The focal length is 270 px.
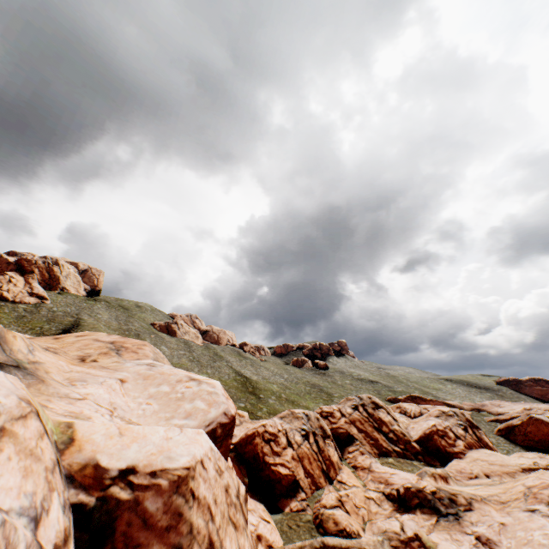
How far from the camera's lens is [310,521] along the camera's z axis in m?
26.7

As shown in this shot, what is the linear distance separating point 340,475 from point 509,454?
112 ft

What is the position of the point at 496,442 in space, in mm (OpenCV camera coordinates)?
(41148, 31120, 50938)

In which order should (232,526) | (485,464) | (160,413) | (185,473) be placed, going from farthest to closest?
1. (485,464)
2. (160,413)
3. (232,526)
4. (185,473)

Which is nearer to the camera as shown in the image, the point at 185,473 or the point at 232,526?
the point at 185,473

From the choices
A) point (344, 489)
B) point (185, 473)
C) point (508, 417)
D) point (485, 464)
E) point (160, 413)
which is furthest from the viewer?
point (508, 417)

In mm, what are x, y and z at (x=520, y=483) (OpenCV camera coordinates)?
(26202, 22269, 29266)

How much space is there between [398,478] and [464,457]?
16095 millimetres

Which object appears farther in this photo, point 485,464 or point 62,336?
point 485,464

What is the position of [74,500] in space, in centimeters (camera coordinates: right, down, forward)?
(-510, 575, 699)

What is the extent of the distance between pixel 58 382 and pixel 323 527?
87.7ft

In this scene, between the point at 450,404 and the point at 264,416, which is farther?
the point at 450,404

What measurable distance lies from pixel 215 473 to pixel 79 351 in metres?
15.2

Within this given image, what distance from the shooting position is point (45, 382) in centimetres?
1222

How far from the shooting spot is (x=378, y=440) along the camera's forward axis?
42.8 meters

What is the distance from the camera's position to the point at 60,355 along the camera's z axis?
17234 mm

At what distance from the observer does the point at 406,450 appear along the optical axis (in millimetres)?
42031

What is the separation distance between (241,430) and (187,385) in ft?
78.9

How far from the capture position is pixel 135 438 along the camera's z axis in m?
9.27

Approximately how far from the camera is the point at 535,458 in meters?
39.7

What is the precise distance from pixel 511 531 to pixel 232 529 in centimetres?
2939

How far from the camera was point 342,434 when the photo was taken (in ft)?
139

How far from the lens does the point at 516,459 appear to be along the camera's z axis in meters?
39.4
